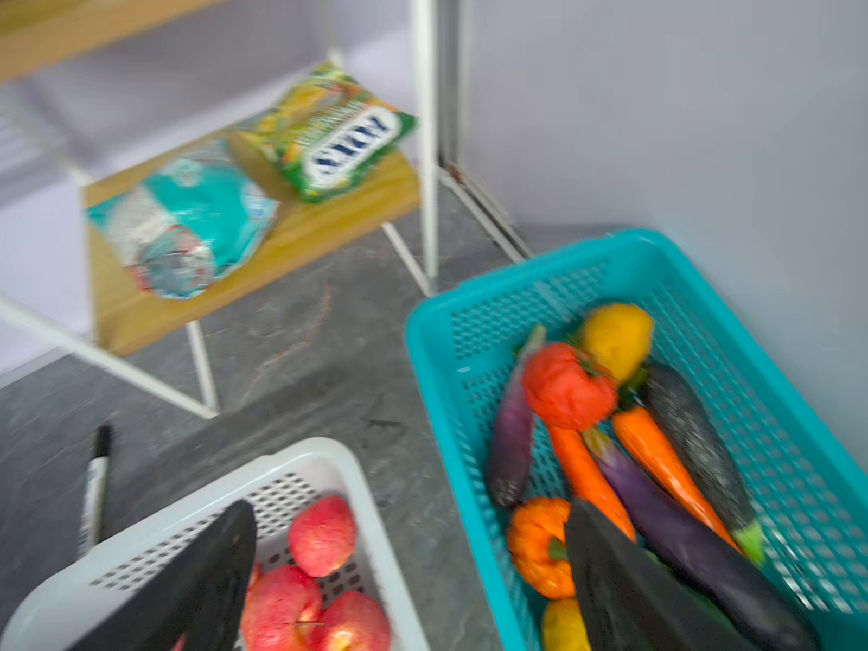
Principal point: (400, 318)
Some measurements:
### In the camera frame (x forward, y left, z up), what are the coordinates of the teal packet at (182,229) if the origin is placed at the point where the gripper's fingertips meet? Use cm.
[18.7, 17.4, 11.1]

